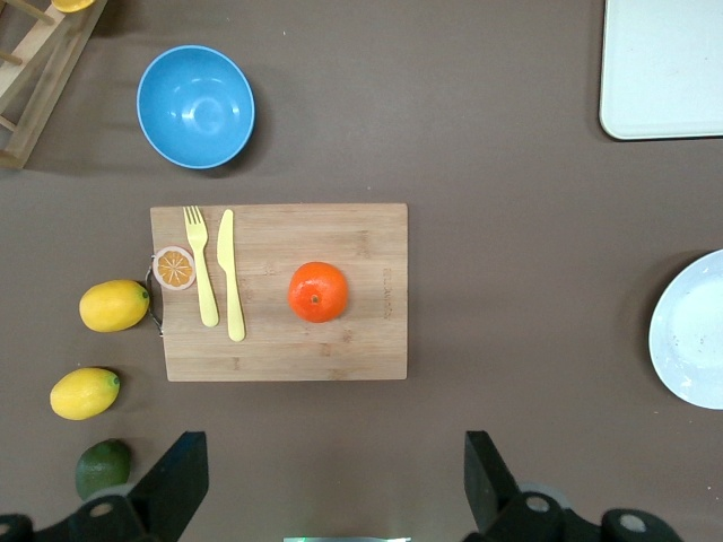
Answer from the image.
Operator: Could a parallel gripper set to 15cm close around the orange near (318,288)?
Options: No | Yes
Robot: Yes
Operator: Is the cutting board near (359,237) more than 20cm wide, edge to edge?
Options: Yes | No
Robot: Yes
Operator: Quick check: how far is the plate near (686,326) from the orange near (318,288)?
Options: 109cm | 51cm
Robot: 51cm
